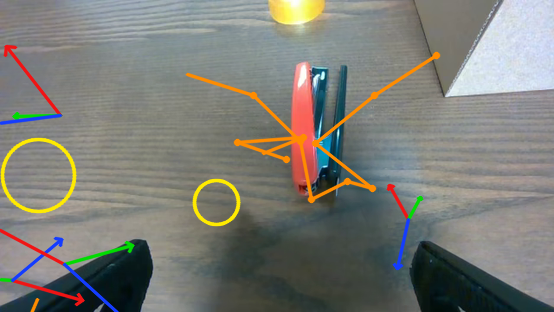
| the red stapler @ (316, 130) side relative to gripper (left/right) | right |
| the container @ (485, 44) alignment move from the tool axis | right by 118 millimetres and up by 60 millimetres |
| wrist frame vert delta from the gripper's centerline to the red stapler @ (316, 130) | up by 4 millimetres |
